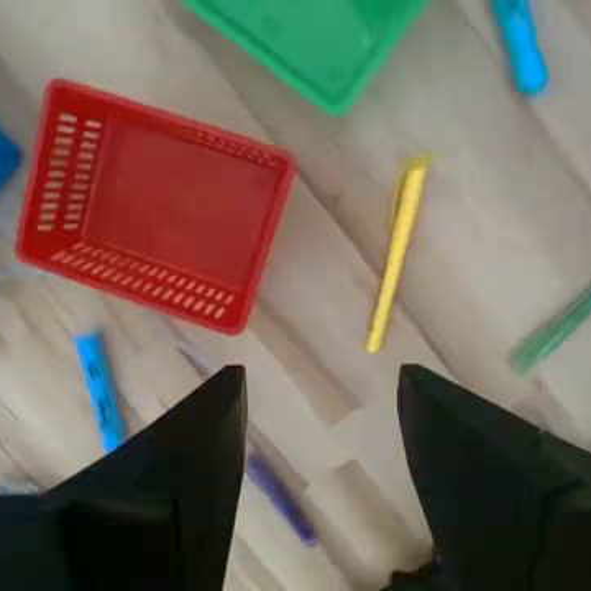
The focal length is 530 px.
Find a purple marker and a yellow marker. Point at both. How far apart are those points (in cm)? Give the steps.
Purple marker: at (278, 494), depth ≈ 39.8 cm
Yellow marker: at (398, 253), depth ≈ 34.9 cm
Difference in the image plane ≈ 19.3 cm
Depth difference = 39.8 − 34.9 = 4.9 cm
Total distance = √(difference in the image plane² + depth difference²) = √(19.3² + 4.9²) = 19.9 cm
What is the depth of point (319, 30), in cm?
33.4
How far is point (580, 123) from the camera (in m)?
0.33
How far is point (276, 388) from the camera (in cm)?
38.6
